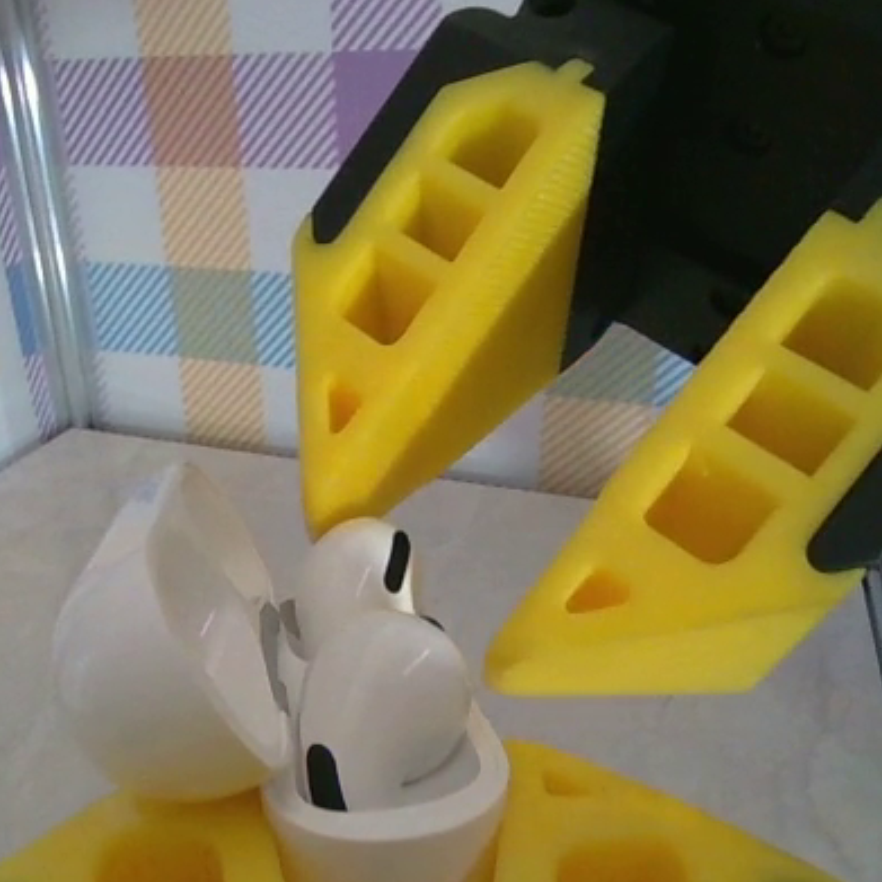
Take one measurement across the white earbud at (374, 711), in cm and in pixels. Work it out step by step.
True span ≈ 1.4 cm
Edge pixels: (303, 701), (466, 724)
Span in pixels = √((466 − 303)² + (724 − 701)²) = 165 px
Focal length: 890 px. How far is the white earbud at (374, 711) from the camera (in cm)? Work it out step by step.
Distance from the camera = focal length × true span ÷ span in pixels = 890 × 1.4 ÷ 165 = 7.6 cm
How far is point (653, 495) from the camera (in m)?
0.095
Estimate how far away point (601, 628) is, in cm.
9.2
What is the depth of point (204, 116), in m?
0.741
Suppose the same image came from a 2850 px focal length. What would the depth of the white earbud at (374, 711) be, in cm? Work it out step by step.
Distance from the camera = focal length × true span ÷ span in pixels = 2850 × 1.4 ÷ 165 = 24.2 cm
